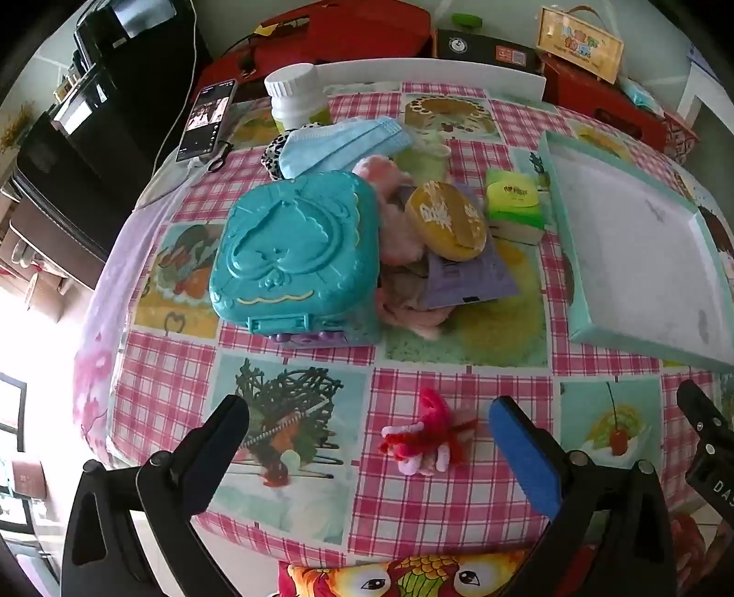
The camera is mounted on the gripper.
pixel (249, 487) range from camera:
14.5 cm.
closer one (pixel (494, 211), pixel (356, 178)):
Pixel (356, 178).
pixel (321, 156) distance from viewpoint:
17.8 cm.
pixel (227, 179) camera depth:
28.7 cm.
